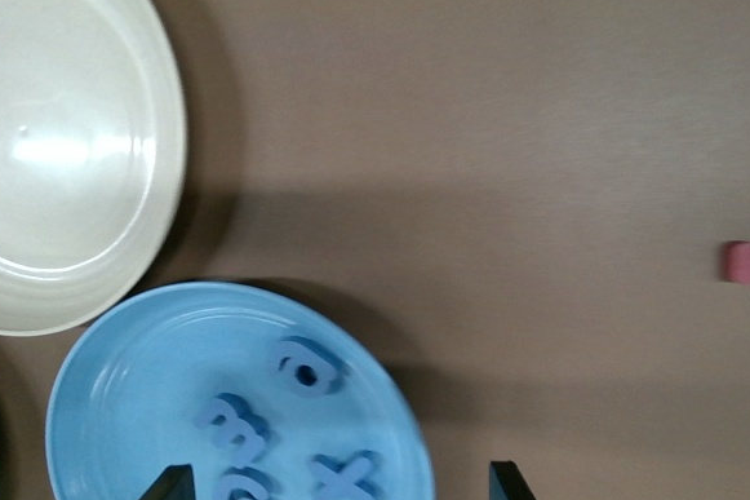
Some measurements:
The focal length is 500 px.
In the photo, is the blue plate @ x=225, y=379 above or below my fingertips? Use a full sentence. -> The blue plate @ x=225, y=379 appears above the fingertips in the photo.
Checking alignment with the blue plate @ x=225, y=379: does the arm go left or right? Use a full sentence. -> Aligning the TCP with the blue plate @ x=225, y=379 requires a shift to the left.
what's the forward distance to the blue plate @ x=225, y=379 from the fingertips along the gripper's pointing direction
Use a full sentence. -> Looking down the gripper's axis, the fingertips are behind the blue plate @ x=225, y=379 by 0.090 meters.
